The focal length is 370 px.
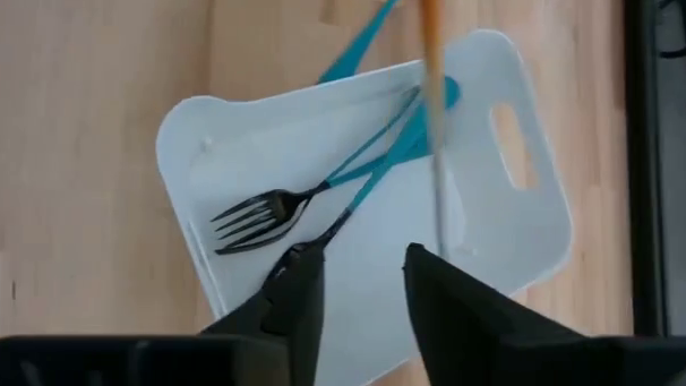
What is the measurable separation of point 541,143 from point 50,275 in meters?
0.276

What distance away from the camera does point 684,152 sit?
391 mm

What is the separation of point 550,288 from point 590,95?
186mm

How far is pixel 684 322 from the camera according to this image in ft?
1.197

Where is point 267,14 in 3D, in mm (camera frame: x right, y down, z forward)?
(-49, -116, 237)

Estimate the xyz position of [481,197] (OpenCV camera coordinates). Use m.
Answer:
(0.098, 0.003, 0.261)

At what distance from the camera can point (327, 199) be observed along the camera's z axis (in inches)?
9.37

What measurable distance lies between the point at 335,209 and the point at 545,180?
0.127m

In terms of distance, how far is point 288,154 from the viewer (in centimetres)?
23.1

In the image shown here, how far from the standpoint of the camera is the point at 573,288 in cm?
32.5

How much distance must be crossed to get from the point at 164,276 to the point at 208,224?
38mm

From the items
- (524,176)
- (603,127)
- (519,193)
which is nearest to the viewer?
(519,193)

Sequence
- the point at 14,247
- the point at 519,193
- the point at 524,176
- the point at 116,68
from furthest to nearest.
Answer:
the point at 524,176, the point at 519,193, the point at 116,68, the point at 14,247

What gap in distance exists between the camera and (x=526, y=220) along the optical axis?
23.2 centimetres

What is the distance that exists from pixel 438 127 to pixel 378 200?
0.071m

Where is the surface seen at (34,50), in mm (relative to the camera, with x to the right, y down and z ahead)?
(-163, -75, 188)

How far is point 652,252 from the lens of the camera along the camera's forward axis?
34.4cm

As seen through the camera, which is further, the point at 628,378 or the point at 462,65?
the point at 462,65

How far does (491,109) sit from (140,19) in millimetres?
217

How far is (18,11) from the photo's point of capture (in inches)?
7.35

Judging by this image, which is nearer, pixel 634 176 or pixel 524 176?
pixel 524 176

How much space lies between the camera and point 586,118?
34.6cm

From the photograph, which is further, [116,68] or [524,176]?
[524,176]
